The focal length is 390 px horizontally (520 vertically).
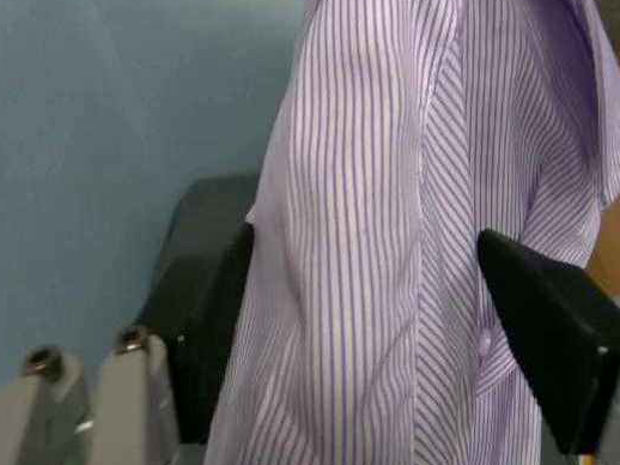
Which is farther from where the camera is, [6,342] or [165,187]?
[165,187]

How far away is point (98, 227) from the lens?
57.6 centimetres

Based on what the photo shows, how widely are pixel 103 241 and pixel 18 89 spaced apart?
182 millimetres

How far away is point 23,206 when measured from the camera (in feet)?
1.511

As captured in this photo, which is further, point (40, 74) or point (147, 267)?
point (147, 267)

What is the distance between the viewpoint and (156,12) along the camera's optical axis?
1.841 feet

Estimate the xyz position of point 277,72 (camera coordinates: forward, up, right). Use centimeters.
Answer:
(60.4, 18.3, -4.9)

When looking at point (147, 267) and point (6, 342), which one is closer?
point (6, 342)

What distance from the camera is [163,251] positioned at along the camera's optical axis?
709 mm

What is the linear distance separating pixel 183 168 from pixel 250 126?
153 mm

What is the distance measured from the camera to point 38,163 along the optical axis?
0.481m

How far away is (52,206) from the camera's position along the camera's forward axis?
1.635ft

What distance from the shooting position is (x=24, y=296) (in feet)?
1.499

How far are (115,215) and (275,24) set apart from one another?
0.324 m

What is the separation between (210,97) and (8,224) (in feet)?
0.997

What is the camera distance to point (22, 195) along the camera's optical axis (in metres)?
0.459

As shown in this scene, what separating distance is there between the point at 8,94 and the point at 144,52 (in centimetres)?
18.7

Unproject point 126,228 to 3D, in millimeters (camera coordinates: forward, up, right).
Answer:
(632, 4, -292)

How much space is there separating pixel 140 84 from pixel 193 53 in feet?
0.315

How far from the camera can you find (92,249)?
56.2 centimetres

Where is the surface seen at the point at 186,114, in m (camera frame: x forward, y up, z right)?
(0.658, 0.146, -0.204)
